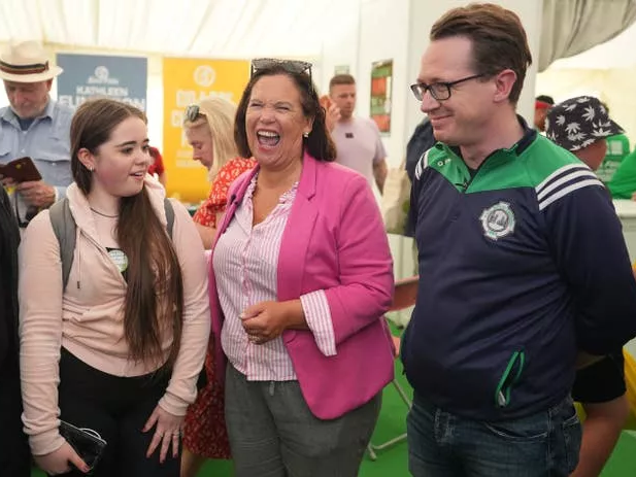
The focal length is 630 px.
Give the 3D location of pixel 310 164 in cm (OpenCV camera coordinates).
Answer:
(-2, -20, 170)

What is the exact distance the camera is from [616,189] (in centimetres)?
432

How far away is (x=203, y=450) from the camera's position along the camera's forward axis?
2132 mm

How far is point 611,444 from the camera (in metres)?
2.09

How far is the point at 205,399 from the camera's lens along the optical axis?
206 centimetres

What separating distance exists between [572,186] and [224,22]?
264 inches

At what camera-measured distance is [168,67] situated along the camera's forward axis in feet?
21.9

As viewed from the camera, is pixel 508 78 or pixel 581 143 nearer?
pixel 508 78

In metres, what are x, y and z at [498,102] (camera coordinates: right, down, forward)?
(0.38, -0.29, 1.35)

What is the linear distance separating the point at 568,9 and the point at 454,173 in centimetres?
456

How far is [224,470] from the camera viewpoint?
9.60 feet

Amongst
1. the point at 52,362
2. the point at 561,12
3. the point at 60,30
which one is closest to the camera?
the point at 52,362

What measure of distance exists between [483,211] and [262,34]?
7.18 m

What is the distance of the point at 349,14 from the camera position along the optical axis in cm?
684

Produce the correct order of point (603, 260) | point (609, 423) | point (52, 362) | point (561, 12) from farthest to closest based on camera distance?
point (561, 12), point (609, 423), point (52, 362), point (603, 260)

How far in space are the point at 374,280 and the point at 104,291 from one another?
68 cm

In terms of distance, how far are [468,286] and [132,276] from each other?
0.83 meters

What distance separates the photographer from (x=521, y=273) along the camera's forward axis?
4.34ft

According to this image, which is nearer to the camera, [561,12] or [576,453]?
[576,453]

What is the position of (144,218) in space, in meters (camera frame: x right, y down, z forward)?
(-0.46, -0.05, 1.67)

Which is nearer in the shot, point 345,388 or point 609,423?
point 345,388

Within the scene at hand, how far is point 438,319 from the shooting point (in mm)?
1395

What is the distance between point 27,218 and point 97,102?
3.81ft
